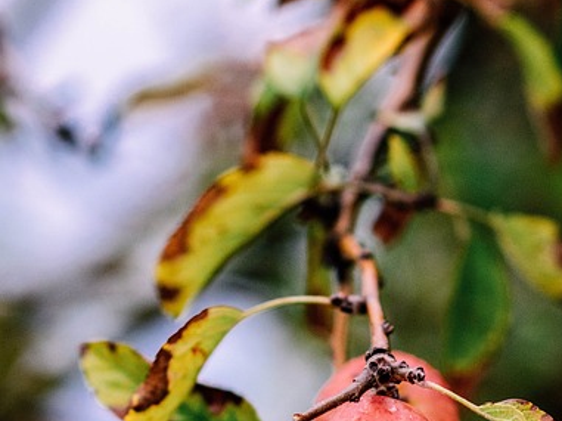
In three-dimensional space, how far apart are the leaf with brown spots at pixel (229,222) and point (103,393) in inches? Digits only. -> 2.5
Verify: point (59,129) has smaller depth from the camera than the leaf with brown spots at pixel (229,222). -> nope
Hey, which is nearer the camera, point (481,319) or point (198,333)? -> point (198,333)
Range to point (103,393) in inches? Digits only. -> 15.3
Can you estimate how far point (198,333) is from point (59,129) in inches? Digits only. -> 9.0
